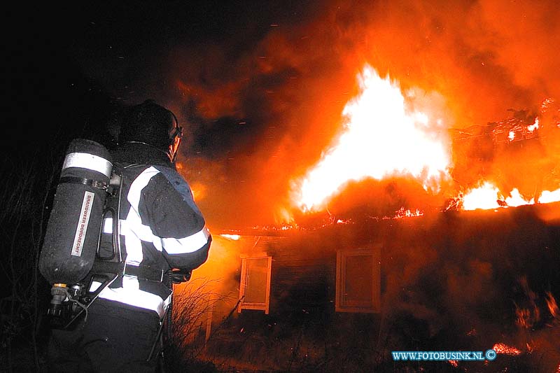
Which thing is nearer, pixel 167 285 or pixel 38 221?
pixel 167 285

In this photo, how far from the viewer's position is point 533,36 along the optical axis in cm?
1170

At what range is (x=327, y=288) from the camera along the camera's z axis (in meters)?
8.78

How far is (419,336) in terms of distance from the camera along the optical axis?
6688 millimetres

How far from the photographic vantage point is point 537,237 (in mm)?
5895

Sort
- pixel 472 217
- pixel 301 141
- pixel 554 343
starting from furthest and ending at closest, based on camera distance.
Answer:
pixel 301 141
pixel 472 217
pixel 554 343

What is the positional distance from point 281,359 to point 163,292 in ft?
24.3

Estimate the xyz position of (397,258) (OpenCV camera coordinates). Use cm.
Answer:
(256, 158, 755)

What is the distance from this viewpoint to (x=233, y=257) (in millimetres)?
11648

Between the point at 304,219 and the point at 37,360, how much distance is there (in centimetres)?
788

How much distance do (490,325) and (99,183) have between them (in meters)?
6.74

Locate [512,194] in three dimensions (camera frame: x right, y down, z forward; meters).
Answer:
(5.21, 0.17, 7.73)

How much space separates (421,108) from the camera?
1231 cm

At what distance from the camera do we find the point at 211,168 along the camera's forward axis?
2320cm

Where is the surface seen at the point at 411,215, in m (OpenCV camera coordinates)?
(2.85, 0.64, 7.49)

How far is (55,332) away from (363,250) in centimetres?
725

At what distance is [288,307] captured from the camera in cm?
934

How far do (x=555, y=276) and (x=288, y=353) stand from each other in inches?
226

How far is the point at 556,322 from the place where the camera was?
549 centimetres

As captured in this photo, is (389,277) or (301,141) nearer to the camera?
(389,277)

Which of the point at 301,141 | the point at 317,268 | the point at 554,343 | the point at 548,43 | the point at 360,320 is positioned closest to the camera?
the point at 554,343

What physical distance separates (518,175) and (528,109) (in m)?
2.68

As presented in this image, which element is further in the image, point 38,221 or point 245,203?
point 245,203
